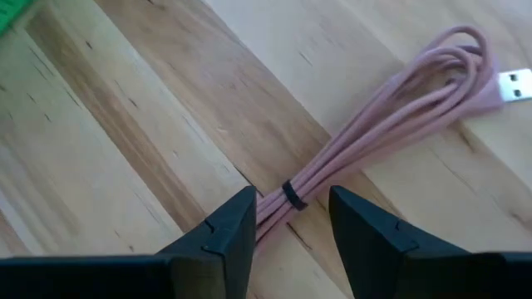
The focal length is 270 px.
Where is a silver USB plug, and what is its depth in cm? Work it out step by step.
Location: (514, 83)
Opposite edges: (514, 69), (517, 101)
Size in pixels = √((517 - 514)² + (101 - 69)²) = 32 px
True size ≈ 1.3 cm
Depth = focal length · true size / size in pixels = 270 · 1.3 / 32 = 11.0 cm
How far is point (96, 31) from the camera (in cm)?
15.1
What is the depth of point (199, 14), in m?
0.138
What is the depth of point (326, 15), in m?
0.125
